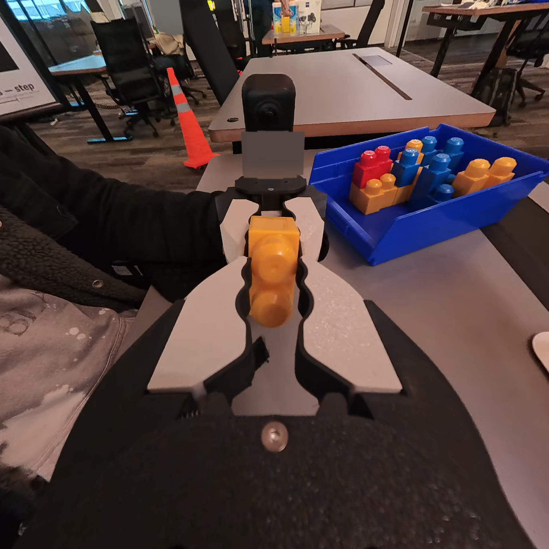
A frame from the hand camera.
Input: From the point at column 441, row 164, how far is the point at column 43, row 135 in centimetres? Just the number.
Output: 490.9
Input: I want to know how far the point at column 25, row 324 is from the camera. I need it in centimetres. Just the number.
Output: 26.0
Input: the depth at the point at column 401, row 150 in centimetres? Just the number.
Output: 46.2
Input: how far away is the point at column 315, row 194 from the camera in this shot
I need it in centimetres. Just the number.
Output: 22.0
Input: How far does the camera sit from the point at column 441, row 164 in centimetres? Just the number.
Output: 37.7
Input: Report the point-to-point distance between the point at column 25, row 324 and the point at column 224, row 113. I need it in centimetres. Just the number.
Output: 73.5
